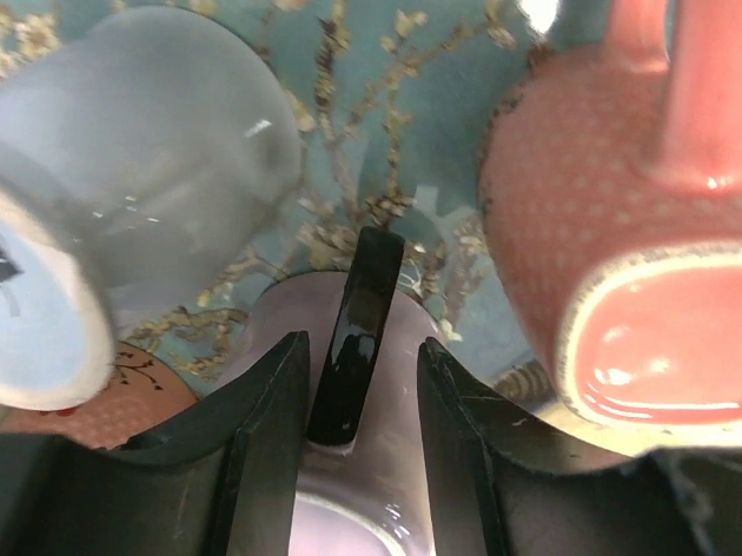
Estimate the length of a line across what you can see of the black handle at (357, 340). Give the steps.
Physical size: about 1.3 cm
Endpoints: (332, 334), (379, 346)
Size in pixels = sqrt((379 - 332)^2 + (346 - 334)^2) = 49 px
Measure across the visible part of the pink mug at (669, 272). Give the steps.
Physical size: about 8.8 cm
Endpoints: (601, 43), (715, 425)
Size in pixels = sqrt((715 - 601)^2 + (425 - 43)^2) = 399 px
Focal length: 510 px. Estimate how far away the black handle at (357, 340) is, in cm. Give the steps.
Depth = focal length * physical size / size in pixels = 510 * 1.3 / 49 = 13.5 cm
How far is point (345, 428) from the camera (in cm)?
13.5
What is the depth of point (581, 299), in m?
0.08
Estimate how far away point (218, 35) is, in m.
0.15
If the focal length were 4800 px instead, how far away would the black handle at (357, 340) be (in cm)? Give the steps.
Depth = focal length * physical size / size in pixels = 4800 * 1.3 / 49 = 127.3 cm
